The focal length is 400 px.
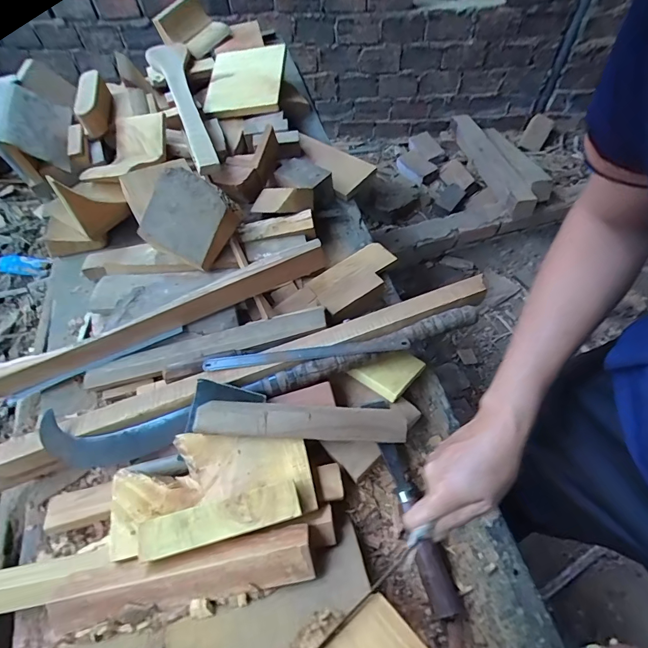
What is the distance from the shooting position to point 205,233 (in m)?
0.707

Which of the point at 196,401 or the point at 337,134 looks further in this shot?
the point at 337,134

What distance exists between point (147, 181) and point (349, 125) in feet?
5.067

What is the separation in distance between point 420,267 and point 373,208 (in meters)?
0.370

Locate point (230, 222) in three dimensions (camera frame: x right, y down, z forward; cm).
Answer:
(-17.2, -18.8, 73.0)

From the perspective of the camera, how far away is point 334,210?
85.9cm

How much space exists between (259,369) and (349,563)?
10.68 inches

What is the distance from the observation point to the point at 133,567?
1.488ft

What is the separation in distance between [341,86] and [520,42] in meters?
0.774

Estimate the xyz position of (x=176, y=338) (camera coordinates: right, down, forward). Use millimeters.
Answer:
(-247, 24, 669)

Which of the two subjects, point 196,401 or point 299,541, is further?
point 196,401

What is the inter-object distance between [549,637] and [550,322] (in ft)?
1.246

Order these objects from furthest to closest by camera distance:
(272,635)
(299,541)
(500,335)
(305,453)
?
(500,335), (305,453), (299,541), (272,635)

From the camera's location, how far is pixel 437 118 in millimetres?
1970

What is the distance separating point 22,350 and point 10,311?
186 millimetres

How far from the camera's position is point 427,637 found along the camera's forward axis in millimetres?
474

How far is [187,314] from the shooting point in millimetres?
657

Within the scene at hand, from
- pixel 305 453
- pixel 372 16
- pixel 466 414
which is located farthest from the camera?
pixel 372 16

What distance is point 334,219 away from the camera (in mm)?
852

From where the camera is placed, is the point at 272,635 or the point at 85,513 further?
the point at 85,513

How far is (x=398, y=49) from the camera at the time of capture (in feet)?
5.653

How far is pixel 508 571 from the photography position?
0.507 meters

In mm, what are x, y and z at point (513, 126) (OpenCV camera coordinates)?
(943, -986, 1997)
